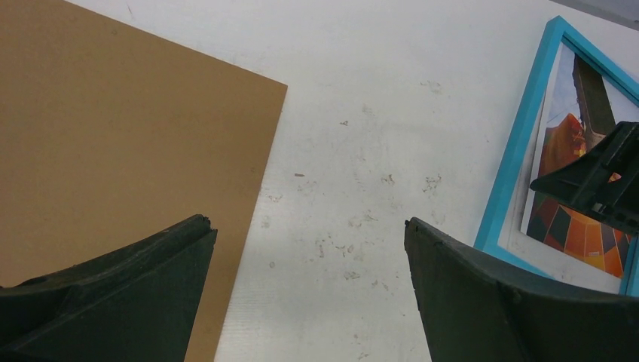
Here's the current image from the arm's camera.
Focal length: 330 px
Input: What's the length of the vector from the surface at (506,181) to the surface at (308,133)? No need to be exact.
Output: 31 centimeters
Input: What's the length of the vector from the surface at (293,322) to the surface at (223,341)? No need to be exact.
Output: 8 centimeters
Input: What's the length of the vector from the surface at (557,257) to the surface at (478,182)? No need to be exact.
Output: 20 centimeters
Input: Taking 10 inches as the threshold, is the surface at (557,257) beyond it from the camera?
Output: yes
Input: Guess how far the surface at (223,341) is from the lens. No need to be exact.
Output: 35 centimeters
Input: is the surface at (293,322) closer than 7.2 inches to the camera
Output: no
